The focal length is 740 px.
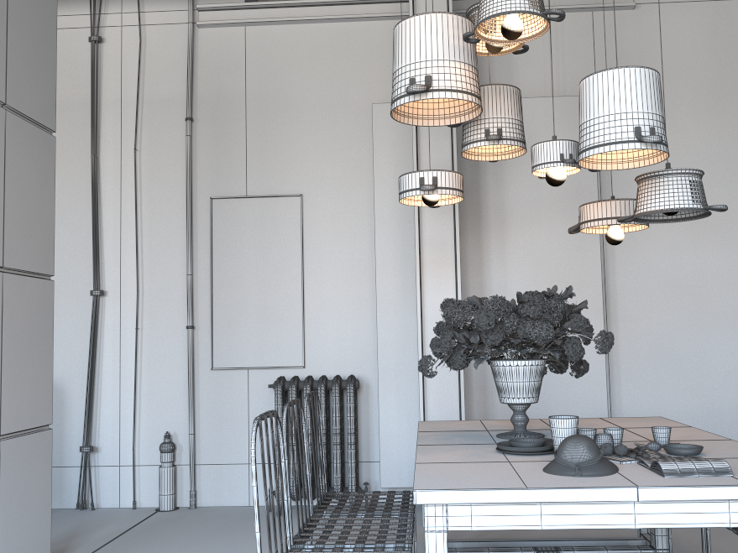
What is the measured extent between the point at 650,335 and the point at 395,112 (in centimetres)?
309

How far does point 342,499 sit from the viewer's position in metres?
3.52

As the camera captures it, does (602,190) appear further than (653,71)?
Yes

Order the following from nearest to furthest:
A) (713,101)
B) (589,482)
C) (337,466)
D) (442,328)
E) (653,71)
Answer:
1. (589,482)
2. (653,71)
3. (442,328)
4. (337,466)
5. (713,101)

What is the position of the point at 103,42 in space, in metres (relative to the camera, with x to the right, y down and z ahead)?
(-2.11, -1.86, 6.01)

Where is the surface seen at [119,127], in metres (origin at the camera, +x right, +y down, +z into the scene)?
(-1.96, -1.17, 5.94)

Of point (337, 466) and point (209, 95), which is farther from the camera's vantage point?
point (209, 95)

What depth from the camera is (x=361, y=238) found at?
18.8ft

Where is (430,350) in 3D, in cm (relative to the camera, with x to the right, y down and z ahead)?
(41, 50, 499)

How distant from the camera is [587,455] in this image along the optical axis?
2229 millimetres

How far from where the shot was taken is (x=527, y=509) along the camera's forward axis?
208cm

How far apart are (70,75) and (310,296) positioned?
2618 mm

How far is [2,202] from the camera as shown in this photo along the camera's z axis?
12.2ft

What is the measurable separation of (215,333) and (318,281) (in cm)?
88

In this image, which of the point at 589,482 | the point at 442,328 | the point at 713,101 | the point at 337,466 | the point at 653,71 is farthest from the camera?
the point at 713,101

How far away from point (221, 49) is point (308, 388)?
2769mm

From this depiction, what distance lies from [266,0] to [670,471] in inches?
215

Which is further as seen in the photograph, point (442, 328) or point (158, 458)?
point (158, 458)

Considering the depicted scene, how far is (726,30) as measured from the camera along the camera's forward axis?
564 centimetres

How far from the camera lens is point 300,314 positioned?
224 inches

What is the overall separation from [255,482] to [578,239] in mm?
3780

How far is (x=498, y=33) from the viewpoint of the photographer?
9.94 ft

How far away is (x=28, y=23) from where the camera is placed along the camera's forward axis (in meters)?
4.04
